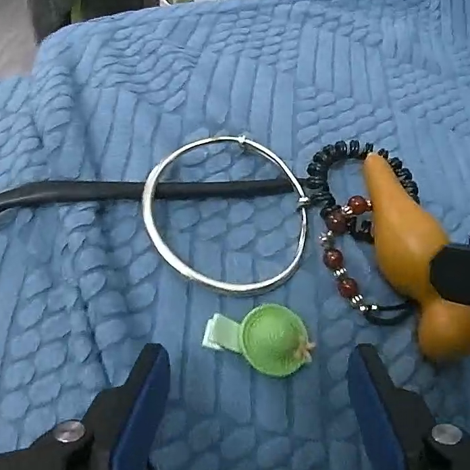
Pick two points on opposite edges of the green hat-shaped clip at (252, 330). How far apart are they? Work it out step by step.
Real size ≈ 3.5 cm
Opposite edges: (217, 314), (310, 357)
Apparent size = √((310 − 217)² + (357 − 314)²) = 102 px
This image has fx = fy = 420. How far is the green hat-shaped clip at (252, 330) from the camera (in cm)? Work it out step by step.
Depth = focal length × real size ÷ apparent size = 420 × 3.5 ÷ 102 = 14.4 cm
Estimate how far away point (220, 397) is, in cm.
13.0
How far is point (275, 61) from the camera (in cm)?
22.2
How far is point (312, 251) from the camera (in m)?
0.163
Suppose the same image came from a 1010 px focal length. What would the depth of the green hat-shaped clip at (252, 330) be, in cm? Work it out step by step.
Depth = focal length × real size ÷ apparent size = 1010 × 3.5 ÷ 102 = 34.7 cm
